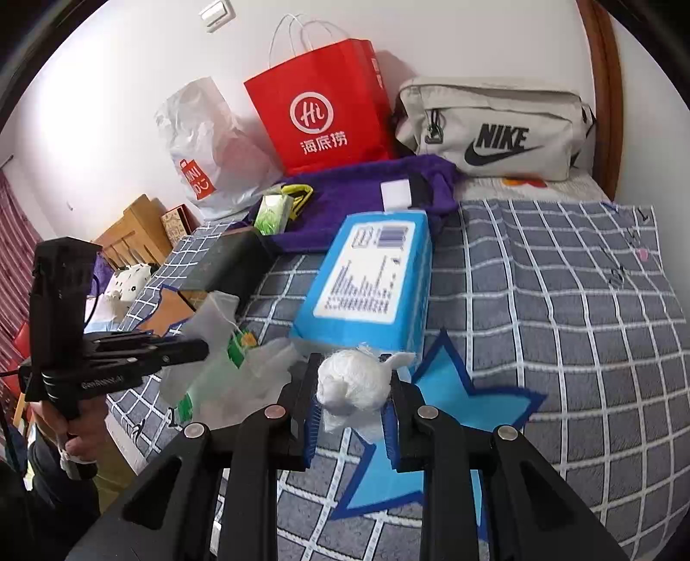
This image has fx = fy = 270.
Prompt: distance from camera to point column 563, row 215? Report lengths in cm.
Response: approximately 27 centimeters

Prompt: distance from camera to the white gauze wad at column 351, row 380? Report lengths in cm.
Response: approximately 9 centimeters

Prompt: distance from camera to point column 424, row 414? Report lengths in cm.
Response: approximately 7 centimeters

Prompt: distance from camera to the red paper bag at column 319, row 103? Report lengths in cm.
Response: approximately 38 centimeters

